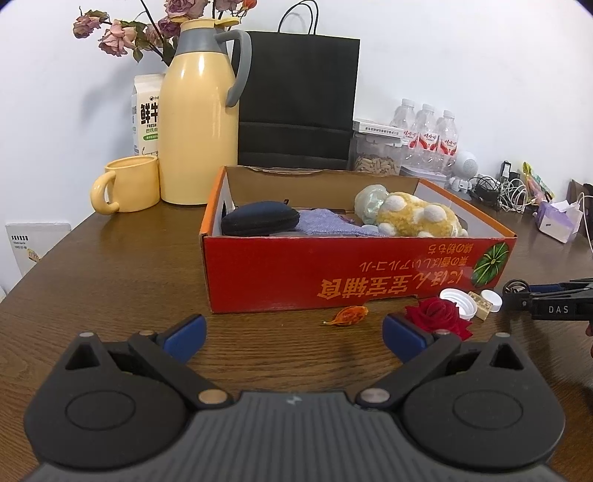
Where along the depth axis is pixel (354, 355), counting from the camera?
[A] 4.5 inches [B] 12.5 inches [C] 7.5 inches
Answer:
[C] 7.5 inches
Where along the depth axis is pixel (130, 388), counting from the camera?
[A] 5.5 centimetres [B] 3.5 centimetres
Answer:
[A] 5.5 centimetres
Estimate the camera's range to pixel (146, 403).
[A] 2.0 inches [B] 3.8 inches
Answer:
[A] 2.0 inches
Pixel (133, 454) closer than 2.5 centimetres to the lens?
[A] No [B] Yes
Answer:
[A] No
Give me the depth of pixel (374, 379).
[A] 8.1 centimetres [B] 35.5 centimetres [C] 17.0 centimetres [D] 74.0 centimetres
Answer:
[C] 17.0 centimetres
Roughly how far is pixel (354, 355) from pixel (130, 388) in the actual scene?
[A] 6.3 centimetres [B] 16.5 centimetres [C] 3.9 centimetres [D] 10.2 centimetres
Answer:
[B] 16.5 centimetres
